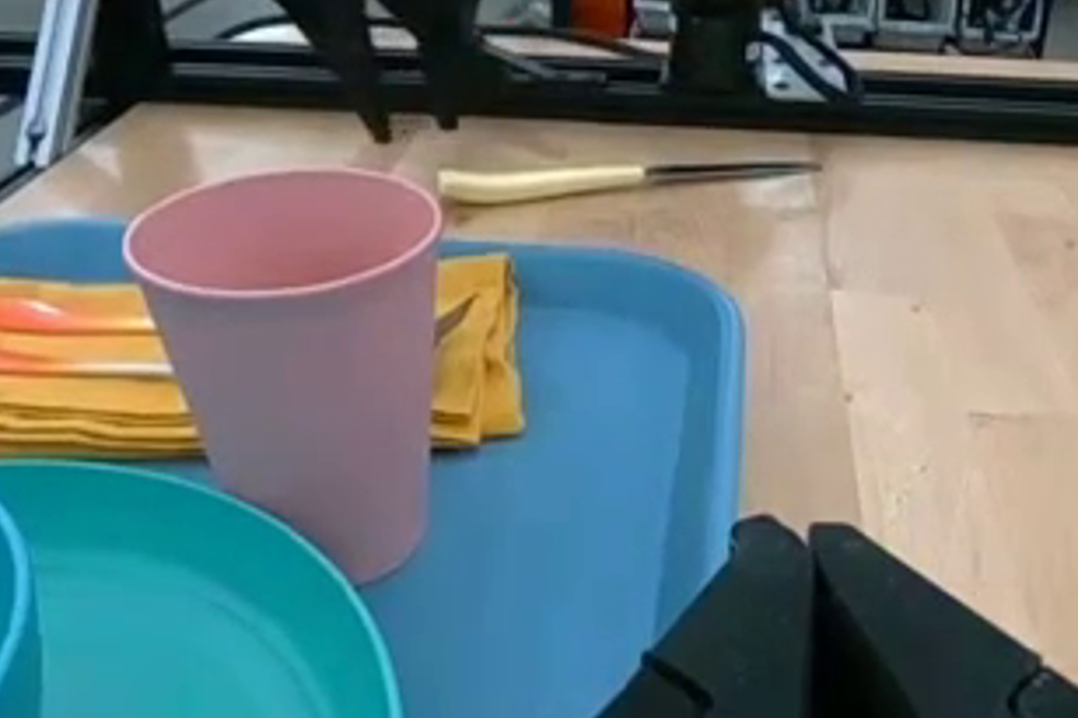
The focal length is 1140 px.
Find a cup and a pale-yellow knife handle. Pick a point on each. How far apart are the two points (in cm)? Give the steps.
Cup: at (281, 260), depth ≈ 35.2 cm
Pale-yellow knife handle: at (467, 180), depth ≈ 60.7 cm
Difference in the image plane ≈ 6.9 cm
Depth difference = 60.7 - 35.2 = 25.5 cm
Distance = √(difference in the image plane² + depth difference²) = √(6.9² + 25.5²) = 26.4 cm
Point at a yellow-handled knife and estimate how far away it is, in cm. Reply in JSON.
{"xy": [568, 187], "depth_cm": 61.9}
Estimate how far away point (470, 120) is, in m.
0.713
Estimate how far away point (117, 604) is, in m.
0.325
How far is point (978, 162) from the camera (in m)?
0.673
